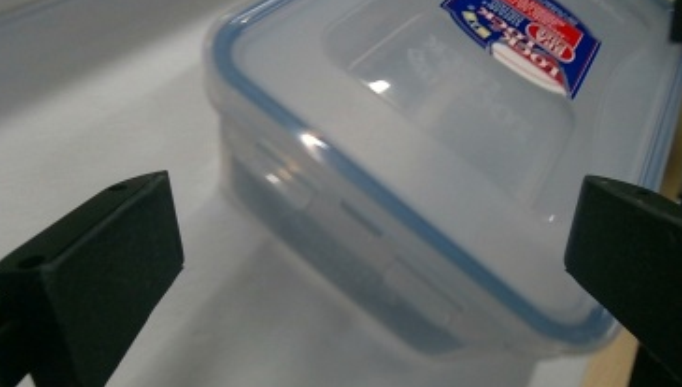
Looking at this photo, what's the depth of point 36,229?
5.1 inches
Looking at this photo, what's the depth of point 154,133?
6.2 inches
Looking at this photo, what's the depth of point 70,40?
6.6 inches
Looking at this photo, what's the depth of point 142,38?
7.0 inches
